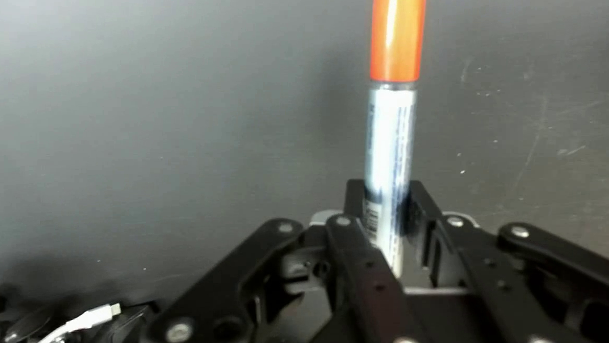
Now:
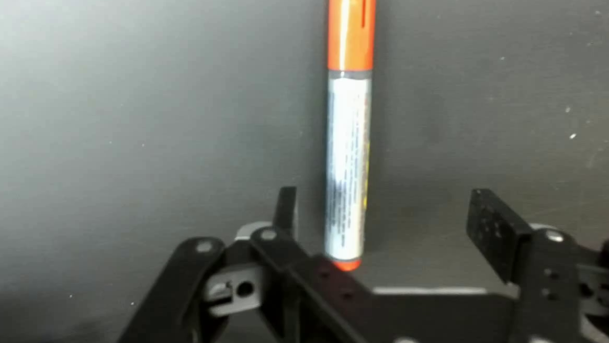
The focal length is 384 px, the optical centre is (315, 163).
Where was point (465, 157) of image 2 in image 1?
hidden
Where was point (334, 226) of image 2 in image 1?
moved
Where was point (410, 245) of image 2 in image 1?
hidden
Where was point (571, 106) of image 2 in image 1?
[461, 152]
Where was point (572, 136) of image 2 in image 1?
[462, 172]
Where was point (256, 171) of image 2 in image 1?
[242, 181]
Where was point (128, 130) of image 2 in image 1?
[152, 147]
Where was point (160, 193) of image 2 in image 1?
[171, 191]
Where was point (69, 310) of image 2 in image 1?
[95, 271]
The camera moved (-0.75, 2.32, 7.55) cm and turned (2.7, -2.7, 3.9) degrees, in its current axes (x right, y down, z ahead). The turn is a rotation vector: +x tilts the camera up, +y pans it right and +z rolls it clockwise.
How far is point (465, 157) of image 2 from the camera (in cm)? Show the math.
Same point in image 1: hidden, so can't triangulate
Estimated depth ~ 18.2 cm
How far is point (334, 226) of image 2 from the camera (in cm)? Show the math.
Same point in image 1: it moved, so can't triangulate
Estimated depth ~ 17.6 cm
